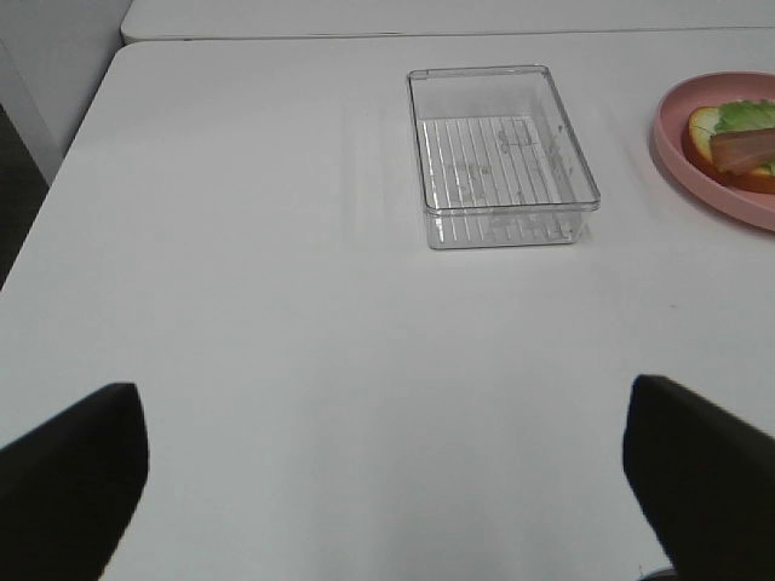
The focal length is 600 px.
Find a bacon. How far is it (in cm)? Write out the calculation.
Position in the image: (739, 151)
Opposite edges: (742, 130), (745, 173)
Size in pixels = √((745 − 742)² + (173 − 130)²) = 43 px
Real size ≈ 3.9 cm
Depth = focal length × real size ÷ size in pixels = 600 × 3.9 ÷ 43 = 54.4 cm
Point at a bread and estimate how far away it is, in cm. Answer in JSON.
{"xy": [700, 127], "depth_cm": 54.7}
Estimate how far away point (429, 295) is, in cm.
45.1
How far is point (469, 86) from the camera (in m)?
0.575
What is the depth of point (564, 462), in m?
0.365
